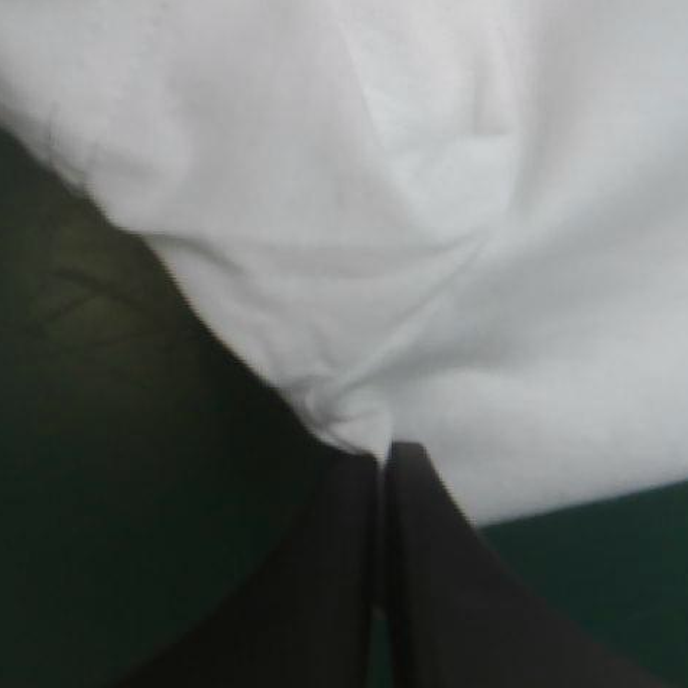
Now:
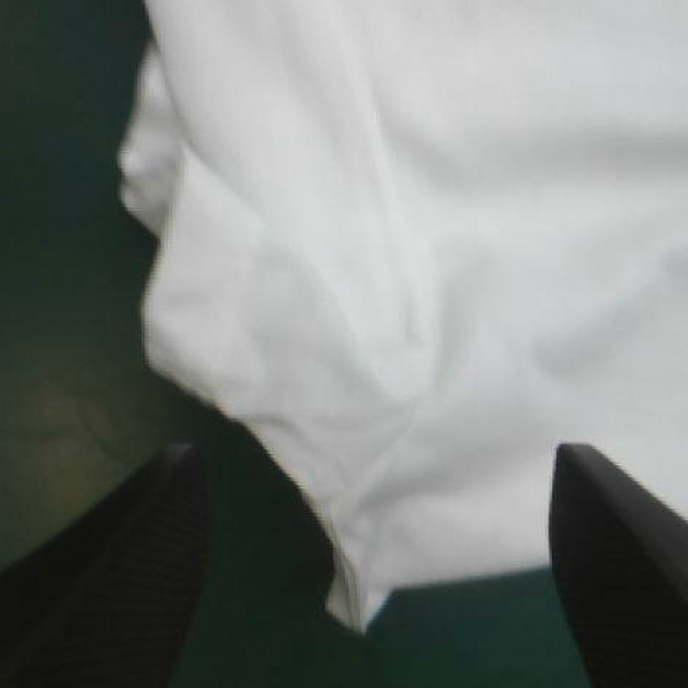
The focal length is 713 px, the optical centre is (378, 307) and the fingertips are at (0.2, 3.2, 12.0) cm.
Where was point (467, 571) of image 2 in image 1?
[563, 495]
